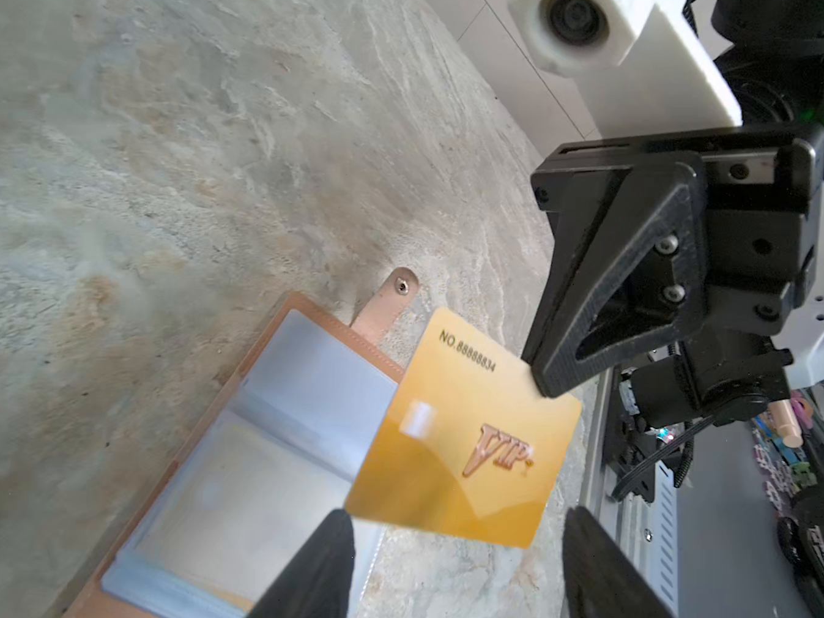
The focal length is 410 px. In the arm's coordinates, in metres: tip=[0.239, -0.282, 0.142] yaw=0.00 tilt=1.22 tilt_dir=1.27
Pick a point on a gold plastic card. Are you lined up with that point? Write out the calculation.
Gold plastic card: at (463, 437)
Spot straight below the gripper: (262, 578)
Gap right in the image ~ 0.011 m
Gap up in the image ~ 0.025 m
Image right, in the arm's axes = (cos(yaw), sin(yaw)) = (cos(0.00), sin(0.00)) = (1.000, 0.000)
Image up, in the arm's axes = (-sin(yaw), cos(yaw)) = (0.000, 1.000)
Move = gap right * image right + gap up * image up = 0.011 * (1.000, 0.000) + 0.025 * (0.000, 1.000) = (0.011, 0.025) m
Target = tip + move = (0.239, -0.282) + (0.011, 0.025) = (0.250, -0.257) m
Length of the move = sqrt(0.011**2 + 0.025**2) = 0.027 m
Lined up (within 0.02 m)? 0.027 >= 0.02, so no
